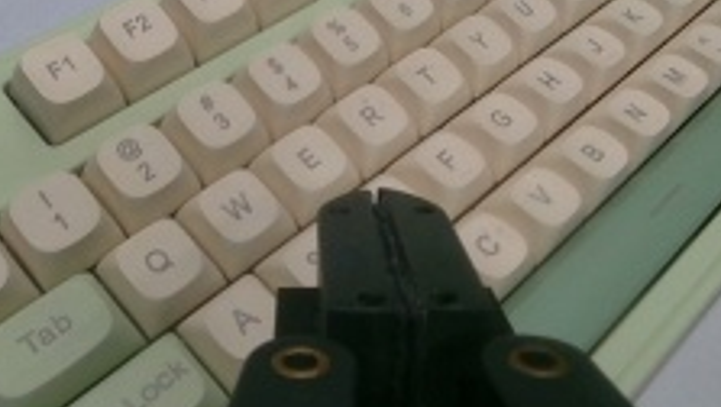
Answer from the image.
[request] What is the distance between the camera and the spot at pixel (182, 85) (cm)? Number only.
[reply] 14.9
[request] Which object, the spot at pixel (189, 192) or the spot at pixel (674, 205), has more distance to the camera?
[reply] spot at pixel (674, 205)
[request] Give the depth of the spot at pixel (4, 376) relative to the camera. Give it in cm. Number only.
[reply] 10.6
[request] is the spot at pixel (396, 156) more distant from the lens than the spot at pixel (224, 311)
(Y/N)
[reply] Y
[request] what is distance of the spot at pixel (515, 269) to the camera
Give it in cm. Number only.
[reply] 13.9
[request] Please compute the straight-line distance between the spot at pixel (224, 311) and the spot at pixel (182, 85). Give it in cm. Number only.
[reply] 5.4
